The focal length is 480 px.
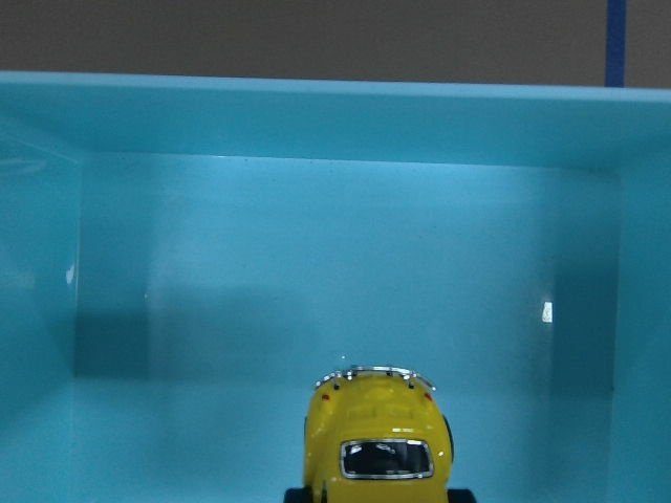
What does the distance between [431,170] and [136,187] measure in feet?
0.518

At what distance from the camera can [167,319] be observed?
261mm

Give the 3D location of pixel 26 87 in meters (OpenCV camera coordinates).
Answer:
(-0.107, -0.056, 0.166)

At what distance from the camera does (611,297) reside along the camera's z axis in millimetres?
249

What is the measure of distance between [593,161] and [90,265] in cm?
26.6

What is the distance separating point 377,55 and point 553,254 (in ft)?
0.460

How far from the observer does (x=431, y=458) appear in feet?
0.442

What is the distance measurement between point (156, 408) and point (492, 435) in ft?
0.590

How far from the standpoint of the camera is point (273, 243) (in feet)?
0.844

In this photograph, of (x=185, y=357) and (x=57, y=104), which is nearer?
(x=57, y=104)

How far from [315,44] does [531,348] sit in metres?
0.199

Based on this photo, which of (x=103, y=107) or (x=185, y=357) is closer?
(x=103, y=107)

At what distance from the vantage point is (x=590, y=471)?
0.250 m

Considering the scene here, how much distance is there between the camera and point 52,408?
250 millimetres

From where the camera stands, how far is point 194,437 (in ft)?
0.856

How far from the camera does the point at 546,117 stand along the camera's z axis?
177 millimetres

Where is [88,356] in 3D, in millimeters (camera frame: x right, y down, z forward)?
(-135, 58, 263)

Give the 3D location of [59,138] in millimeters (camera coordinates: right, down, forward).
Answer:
(-135, -54, 236)

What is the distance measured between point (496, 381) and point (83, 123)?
0.767 feet

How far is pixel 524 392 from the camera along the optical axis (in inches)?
9.95
